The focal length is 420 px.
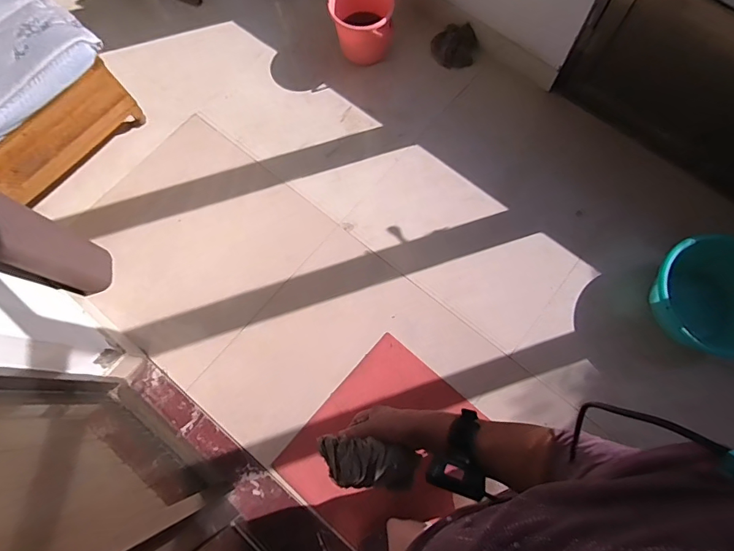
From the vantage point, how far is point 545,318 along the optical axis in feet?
4.914

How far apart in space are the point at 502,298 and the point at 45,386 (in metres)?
1.430

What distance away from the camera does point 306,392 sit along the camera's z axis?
55.92 inches

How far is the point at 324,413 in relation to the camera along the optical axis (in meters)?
1.402

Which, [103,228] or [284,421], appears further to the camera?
[103,228]

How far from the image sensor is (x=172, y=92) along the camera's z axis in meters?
1.726

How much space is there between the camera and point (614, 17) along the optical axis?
131.6 cm

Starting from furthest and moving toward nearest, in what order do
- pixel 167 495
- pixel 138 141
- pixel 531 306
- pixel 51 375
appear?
pixel 138 141 → pixel 531 306 → pixel 167 495 → pixel 51 375

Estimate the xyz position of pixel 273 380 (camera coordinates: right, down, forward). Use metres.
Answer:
(-0.307, 0.350, 1.420)

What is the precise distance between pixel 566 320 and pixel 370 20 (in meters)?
1.347

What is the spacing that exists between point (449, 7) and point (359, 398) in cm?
153.8

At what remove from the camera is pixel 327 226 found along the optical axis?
157.9cm

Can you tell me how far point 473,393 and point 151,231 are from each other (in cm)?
128.3

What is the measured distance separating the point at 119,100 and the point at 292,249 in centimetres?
80.7

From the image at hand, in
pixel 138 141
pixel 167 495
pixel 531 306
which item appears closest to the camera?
pixel 167 495

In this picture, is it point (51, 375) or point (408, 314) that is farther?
point (408, 314)

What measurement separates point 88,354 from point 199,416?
1.219 ft

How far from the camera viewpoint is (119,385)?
140.2 centimetres

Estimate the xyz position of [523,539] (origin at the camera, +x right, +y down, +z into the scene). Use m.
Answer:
(0.111, 0.186, 0.288)

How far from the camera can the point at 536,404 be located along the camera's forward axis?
137.1 cm

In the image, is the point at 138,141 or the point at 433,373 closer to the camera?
the point at 433,373

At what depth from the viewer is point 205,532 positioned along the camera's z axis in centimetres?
125.8

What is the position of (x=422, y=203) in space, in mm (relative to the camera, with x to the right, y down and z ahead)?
(219, -278, 1600)
